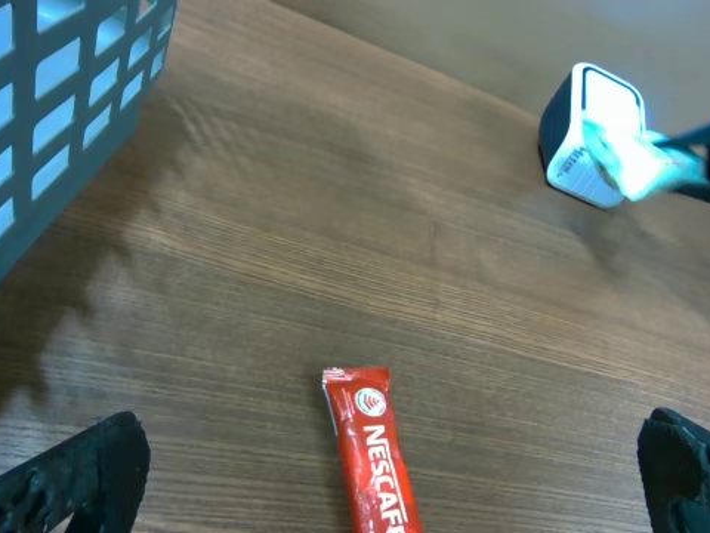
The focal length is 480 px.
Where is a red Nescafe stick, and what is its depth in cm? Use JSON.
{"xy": [383, 505], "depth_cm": 18.9}
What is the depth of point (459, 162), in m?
0.430
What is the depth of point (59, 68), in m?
0.153
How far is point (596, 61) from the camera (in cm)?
55.3
